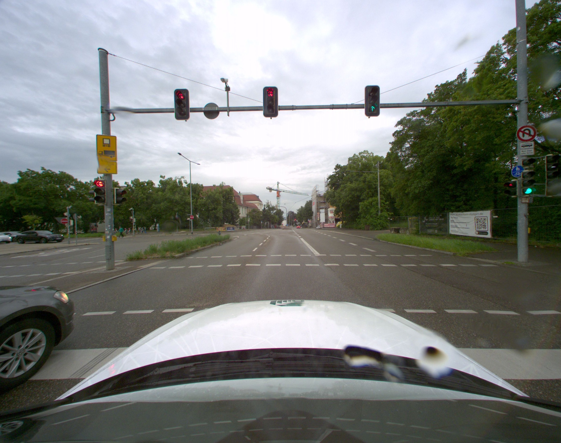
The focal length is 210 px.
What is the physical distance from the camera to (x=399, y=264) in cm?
759

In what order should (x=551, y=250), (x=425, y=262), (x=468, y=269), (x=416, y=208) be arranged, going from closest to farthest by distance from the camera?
(x=468, y=269), (x=425, y=262), (x=551, y=250), (x=416, y=208)

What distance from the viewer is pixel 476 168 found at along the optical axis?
13059mm

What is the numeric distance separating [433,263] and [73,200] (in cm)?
6200

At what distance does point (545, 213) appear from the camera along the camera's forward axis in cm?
1093

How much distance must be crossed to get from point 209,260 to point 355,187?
33.5m

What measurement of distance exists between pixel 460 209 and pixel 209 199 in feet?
153

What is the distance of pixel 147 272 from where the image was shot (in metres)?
6.93

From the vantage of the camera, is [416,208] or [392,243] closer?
[392,243]

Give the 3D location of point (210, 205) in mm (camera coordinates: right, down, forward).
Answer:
(-17377, -3354, 49458)

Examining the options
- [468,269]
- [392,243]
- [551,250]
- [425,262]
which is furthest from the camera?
[392,243]

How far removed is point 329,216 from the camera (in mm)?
70972

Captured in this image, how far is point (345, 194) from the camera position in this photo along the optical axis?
1500 inches

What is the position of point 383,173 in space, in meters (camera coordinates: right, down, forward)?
(17.81, -8.22, 37.58)

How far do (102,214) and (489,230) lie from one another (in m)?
68.2

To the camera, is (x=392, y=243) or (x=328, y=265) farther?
(x=392, y=243)

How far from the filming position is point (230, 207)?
5800 centimetres

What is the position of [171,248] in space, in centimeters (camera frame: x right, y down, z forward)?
(-571, 141, 1066)

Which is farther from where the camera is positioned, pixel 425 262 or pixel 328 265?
pixel 425 262

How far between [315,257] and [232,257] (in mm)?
3672

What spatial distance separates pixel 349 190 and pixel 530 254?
29.5 m

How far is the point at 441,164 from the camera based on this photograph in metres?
14.5

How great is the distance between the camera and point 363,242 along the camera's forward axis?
15.7 meters
